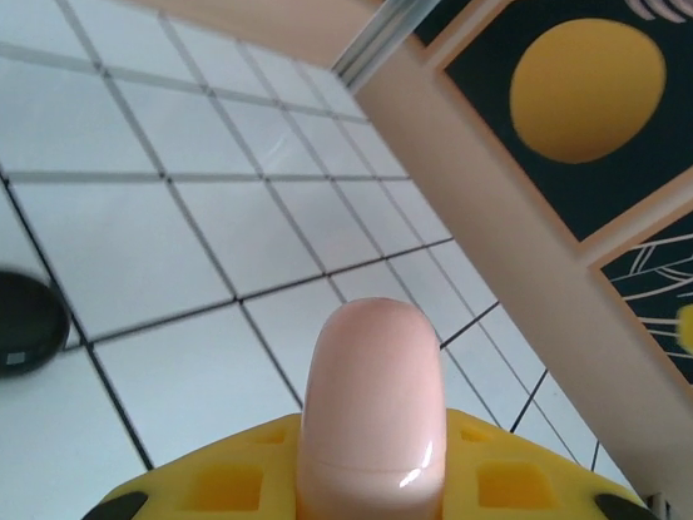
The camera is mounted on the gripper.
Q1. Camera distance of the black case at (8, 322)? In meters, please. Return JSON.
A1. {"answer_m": 0.199}

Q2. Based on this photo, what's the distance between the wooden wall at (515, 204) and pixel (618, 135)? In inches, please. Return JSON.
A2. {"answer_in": 5.9}

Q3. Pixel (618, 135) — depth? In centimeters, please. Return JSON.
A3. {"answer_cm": 59.7}

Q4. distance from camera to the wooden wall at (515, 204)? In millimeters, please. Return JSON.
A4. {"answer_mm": 672}

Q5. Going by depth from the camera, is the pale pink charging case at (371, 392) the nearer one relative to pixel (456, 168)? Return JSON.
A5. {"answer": true}

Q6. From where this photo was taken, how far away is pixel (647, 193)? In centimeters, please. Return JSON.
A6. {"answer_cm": 58.8}

